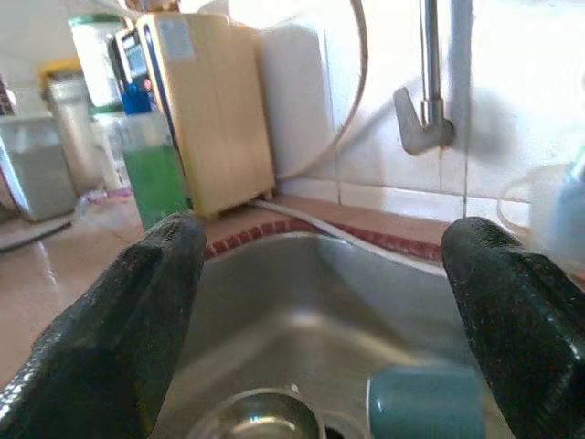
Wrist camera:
depth check: the spot at pixel (x=560, y=118) beyond the spot at pixel (x=275, y=58)?
A. Yes B. No
Answer:
B.
If I'm looking through this camera, how far away is the spot at pixel (x=424, y=244)?
A. 1446 millimetres B. 407 millimetres C. 621 millimetres D. 947 millimetres
Answer:
B.
What's the extra depth of the spot at pixel (x=142, y=112) beyond the spot at pixel (x=532, y=346)?
A. 588 millimetres B. 233 millimetres C. 370 millimetres
Answer:
C.
